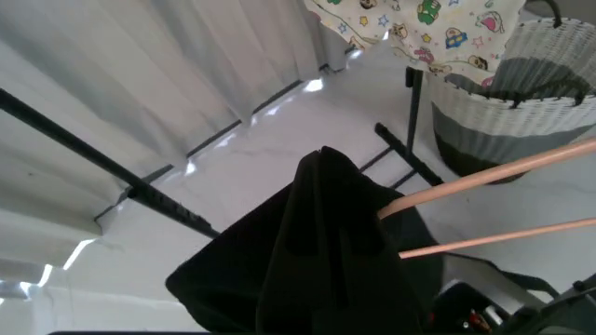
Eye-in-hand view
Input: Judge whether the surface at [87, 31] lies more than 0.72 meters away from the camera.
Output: Yes.
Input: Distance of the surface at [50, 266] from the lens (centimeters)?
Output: Close to 147.1 centimeters.
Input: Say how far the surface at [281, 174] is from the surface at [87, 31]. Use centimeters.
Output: roughly 89.5 centimeters
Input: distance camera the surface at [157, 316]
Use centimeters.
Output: I'd estimate 125.8 centimeters.
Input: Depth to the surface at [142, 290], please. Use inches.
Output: Roughly 52.2 inches from the viewpoint.
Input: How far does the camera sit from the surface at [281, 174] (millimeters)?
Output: Roughly 1431 millimeters.
